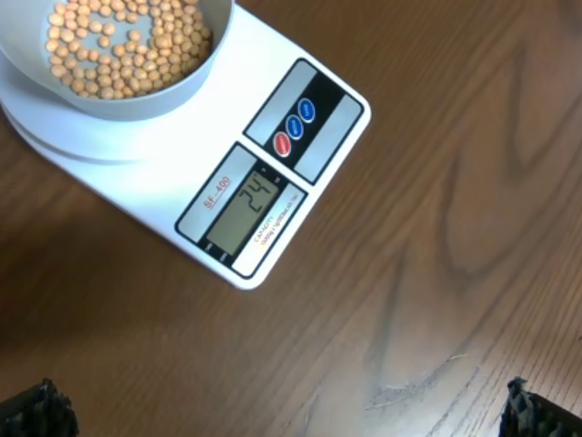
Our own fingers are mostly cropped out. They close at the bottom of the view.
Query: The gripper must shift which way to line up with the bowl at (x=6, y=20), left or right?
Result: left
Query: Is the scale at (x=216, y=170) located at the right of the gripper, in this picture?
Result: no
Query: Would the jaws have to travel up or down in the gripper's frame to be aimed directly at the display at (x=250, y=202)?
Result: down
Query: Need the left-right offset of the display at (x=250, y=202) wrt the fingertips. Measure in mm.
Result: 24 mm to the left
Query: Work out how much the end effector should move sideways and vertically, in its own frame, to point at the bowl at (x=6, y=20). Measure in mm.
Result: 137 mm to the left and 77 mm up
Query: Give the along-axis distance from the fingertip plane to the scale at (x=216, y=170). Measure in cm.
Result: 20.1 cm
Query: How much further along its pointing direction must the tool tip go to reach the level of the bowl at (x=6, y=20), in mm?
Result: 175 mm
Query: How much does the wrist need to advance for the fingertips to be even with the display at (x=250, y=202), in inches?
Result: 7.7 in
